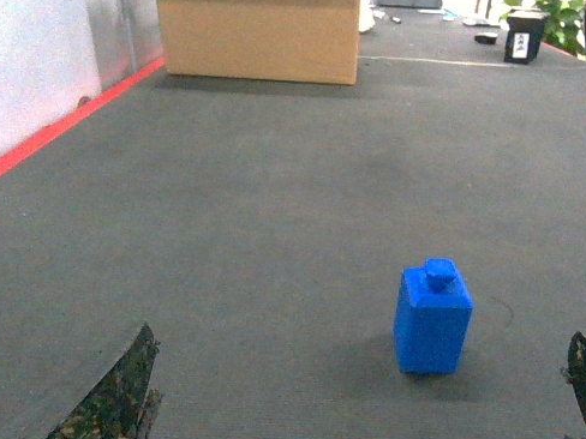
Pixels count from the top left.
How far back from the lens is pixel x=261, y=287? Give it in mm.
473 millimetres
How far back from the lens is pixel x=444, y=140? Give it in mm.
846 millimetres
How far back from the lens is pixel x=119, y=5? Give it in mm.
1161 millimetres
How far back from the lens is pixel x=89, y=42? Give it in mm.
1029 millimetres
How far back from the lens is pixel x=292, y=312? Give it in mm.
439 millimetres
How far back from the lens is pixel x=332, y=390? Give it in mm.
361 millimetres
